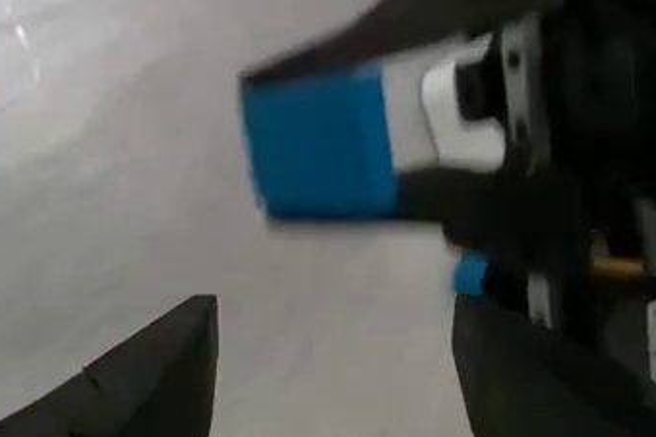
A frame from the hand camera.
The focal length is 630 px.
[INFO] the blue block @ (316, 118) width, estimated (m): 0.03
